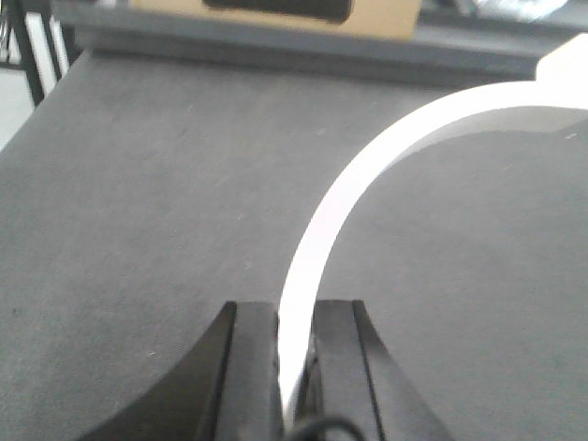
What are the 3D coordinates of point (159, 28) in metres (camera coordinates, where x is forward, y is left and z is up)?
(0.734, 0.216, 0.308)

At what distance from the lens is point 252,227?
0.524m

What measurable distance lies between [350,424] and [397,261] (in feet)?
1.483

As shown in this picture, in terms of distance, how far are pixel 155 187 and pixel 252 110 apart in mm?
222

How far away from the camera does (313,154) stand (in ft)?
2.101

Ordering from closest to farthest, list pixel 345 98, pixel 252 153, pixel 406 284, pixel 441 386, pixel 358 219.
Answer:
1. pixel 441 386
2. pixel 406 284
3. pixel 358 219
4. pixel 252 153
5. pixel 345 98

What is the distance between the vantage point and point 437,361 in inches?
16.99

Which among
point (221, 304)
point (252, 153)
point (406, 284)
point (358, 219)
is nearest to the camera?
point (221, 304)

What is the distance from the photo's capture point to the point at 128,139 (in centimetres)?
61.7

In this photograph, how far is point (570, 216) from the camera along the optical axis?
60.7 cm

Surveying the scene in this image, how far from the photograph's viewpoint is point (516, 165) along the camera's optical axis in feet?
2.225

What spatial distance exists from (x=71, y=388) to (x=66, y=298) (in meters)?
0.091

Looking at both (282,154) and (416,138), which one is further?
(282,154)

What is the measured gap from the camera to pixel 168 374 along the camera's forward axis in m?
0.087

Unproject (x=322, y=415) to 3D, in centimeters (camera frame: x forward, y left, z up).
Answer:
(7.7, -0.5, -3.1)

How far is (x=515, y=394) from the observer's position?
41.8 cm

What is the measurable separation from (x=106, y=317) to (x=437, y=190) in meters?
0.425

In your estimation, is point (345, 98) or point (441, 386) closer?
point (441, 386)

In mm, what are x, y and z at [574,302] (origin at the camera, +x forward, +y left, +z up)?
(503, -294, -86)

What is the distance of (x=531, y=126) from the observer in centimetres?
14.8

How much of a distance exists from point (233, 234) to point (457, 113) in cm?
40.3

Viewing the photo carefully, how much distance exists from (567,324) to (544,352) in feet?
0.171

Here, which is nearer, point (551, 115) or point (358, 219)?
point (551, 115)
